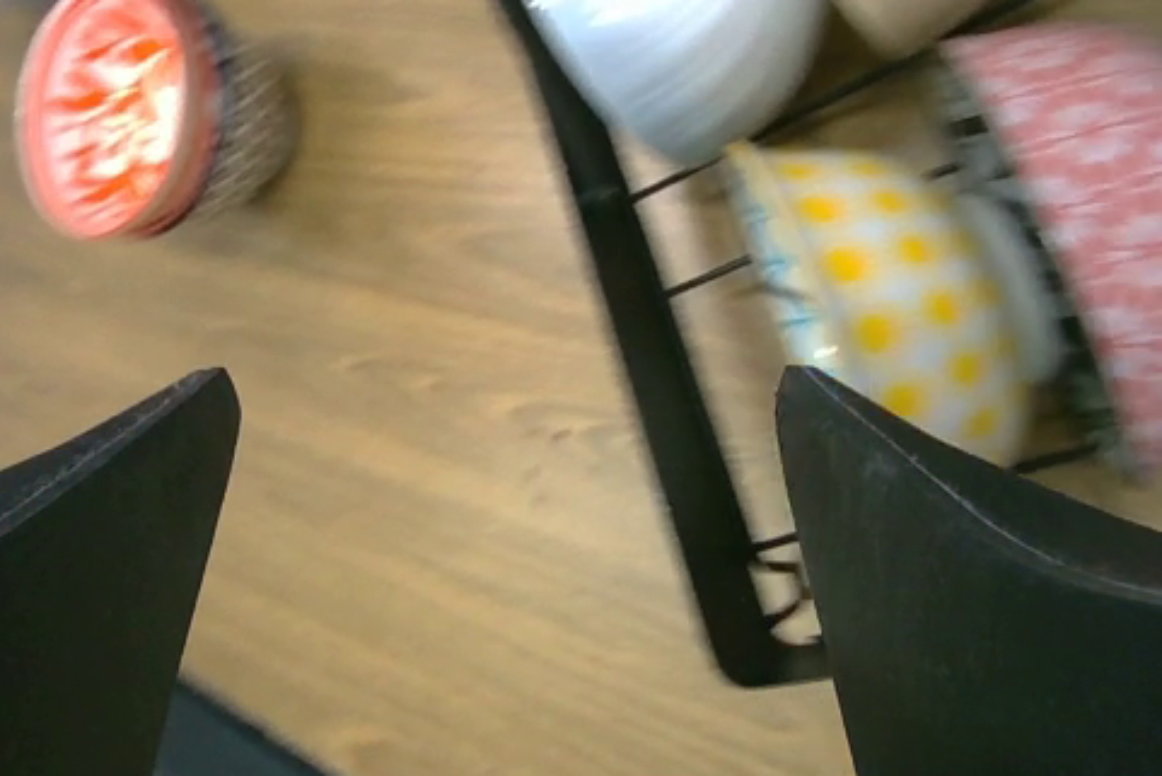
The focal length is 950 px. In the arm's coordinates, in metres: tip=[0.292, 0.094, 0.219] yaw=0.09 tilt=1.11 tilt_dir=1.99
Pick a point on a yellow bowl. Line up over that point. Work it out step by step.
Yellow bowl: pixel (885, 296)
Where the gripper would land: (853, 391)
Offset right in the image ≈ 0.038 m
Offset up in the image ≈ 0.021 m
Image right, in the arm's axes = (cos(yaw), sin(yaw)) = (cos(0.09), sin(0.09)) = (0.996, 0.090)
Image up, in the arm's axes = (-sin(yaw), cos(yaw)) = (-0.090, 0.996)
Move = offset right × image right + offset up × image up = 0.038 × (0.996, 0.090) + 0.021 × (-0.090, 0.996) = (0.036, 0.024) m
Target = tip + move = (0.292, 0.094) + (0.036, 0.024) = (0.328, 0.118) m
Distance to move = √(0.036² + 0.024²) = 0.043 m
Already lined up (within 0.02 m)? 0.043 ≥ 0.02, so no
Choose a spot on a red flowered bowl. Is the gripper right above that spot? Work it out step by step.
Red flowered bowl: pixel (1139, 182)
Where the gripper would land: (853, 391)
Offset right in the image ≈ 0.087 m
Offset up in the image ≈ 0.039 m
Image right, in the arm's axes = (cos(yaw), sin(yaw)) = (cos(0.09), sin(0.09)) = (0.996, 0.090)
Image up, in the arm's axes = (-sin(yaw), cos(yaw)) = (-0.090, 0.996)
Move = offset right × image right + offset up × image up = 0.087 × (0.996, 0.090) + 0.039 × (-0.090, 0.996) = (0.083, 0.047) m
Target = tip + move = (0.292, 0.094) + (0.083, 0.047) = (0.375, 0.141) m
Distance to move = √(0.083² + 0.047²) = 0.095 m
Lined up (within 0.02 m)? 0.095 ≥ 0.02, so no
